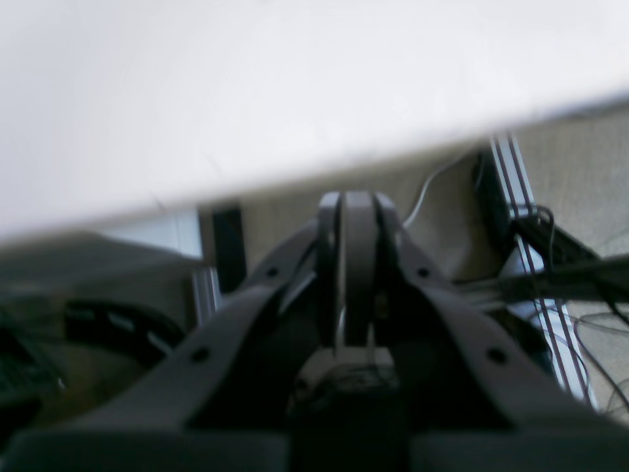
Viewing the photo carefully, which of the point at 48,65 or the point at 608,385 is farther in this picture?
the point at 608,385

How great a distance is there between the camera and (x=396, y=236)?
0.10m

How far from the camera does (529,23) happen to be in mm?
142

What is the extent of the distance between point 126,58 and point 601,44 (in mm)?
233

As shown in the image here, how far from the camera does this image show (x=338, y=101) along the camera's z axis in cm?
16.7

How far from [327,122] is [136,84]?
113mm

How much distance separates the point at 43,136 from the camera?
22.4cm

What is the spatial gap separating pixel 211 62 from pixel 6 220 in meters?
0.16

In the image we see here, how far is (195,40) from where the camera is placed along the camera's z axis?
19.6 cm

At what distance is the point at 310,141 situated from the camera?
16.9 centimetres

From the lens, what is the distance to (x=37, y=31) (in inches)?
9.17

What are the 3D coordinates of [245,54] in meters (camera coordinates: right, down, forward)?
(-0.034, -0.092, 0.186)

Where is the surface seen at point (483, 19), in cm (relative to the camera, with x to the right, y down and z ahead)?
(7.4, -9.5, 14.8)

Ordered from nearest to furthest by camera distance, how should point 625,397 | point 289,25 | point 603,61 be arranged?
point 603,61
point 289,25
point 625,397

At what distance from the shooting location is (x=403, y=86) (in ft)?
0.51

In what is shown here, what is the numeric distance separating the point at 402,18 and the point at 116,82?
15.8 cm

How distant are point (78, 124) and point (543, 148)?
98.8 cm

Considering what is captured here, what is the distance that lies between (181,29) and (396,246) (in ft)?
0.59

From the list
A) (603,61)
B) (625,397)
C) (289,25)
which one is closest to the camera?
(603,61)

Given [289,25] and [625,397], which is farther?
[625,397]

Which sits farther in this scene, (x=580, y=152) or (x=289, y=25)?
(x=580, y=152)

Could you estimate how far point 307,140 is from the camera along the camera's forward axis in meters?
0.17

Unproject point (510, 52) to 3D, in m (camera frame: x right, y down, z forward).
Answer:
(0.083, -0.078, 0.143)
